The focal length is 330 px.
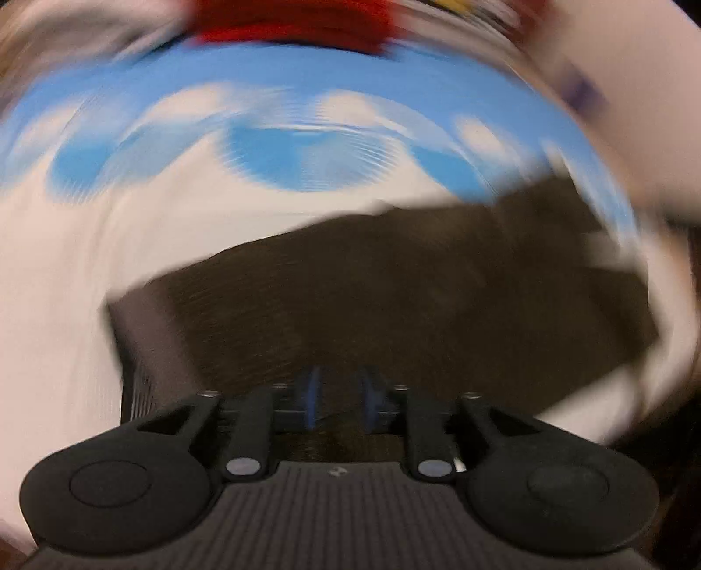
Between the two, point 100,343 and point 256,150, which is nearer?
point 100,343

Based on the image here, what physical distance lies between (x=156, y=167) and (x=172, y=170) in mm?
27

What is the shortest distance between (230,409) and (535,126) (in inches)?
42.74

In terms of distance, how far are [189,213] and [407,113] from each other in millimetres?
473

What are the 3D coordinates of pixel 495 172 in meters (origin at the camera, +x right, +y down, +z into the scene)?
(0.290, -0.235, 0.541)

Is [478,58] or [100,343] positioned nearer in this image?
[100,343]

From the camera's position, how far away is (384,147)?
482 mm

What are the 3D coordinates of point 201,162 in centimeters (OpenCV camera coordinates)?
(-18.6, -17.3, 37.1)

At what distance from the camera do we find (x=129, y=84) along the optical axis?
44.6 cm

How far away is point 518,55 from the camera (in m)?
1.125

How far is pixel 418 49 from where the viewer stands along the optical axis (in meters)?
0.856

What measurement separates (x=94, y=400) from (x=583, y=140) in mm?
1498

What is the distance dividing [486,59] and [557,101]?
1.205ft

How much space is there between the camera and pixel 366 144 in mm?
472

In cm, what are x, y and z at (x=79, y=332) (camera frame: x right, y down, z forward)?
(-25.2, 3.6, 23.2)

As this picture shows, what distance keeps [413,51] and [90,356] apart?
1.152 m

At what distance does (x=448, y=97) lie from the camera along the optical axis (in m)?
0.686

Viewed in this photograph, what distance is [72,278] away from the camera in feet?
0.831

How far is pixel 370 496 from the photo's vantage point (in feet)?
0.173

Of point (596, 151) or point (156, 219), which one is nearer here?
point (156, 219)

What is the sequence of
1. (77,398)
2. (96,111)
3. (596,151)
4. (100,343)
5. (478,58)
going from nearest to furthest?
(77,398)
(100,343)
(96,111)
(596,151)
(478,58)

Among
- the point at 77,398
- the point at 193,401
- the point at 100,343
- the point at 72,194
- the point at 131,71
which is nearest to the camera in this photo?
the point at 193,401

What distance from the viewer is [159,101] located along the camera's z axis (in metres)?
0.429
